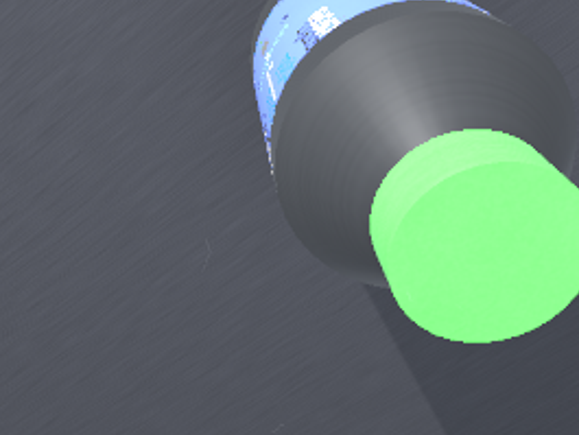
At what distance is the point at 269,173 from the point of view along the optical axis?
23.2 centimetres

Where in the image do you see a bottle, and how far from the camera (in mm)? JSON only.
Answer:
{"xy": [422, 147], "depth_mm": 116}

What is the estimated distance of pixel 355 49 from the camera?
0.429 ft

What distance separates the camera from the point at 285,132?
0.451 feet

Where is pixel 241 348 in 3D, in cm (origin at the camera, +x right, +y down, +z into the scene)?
(-1.7, 4.6, 26.1)

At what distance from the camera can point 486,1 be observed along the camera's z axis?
0.21 metres

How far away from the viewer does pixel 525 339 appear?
271 mm

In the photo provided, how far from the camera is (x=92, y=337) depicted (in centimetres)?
25.3

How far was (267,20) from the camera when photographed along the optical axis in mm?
194

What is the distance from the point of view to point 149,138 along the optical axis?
0.22 m
